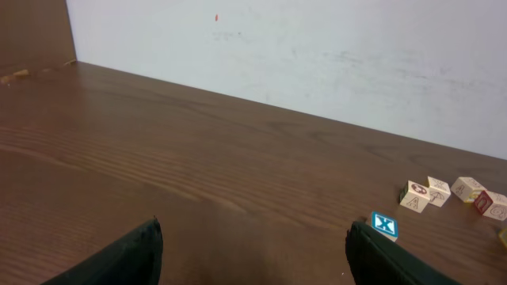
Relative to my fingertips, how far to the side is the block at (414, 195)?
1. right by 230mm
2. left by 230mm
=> 1. right by 230mm
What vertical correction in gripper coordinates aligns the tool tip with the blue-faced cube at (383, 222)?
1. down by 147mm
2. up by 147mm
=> 1. down by 147mm
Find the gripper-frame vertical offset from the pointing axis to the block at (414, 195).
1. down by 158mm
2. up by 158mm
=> 1. down by 158mm
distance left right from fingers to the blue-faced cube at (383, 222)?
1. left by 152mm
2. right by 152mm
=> 2. right by 152mm
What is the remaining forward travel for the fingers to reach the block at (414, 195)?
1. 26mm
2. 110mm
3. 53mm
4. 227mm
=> 4. 227mm
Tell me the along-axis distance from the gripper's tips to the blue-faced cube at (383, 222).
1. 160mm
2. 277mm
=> 1. 160mm
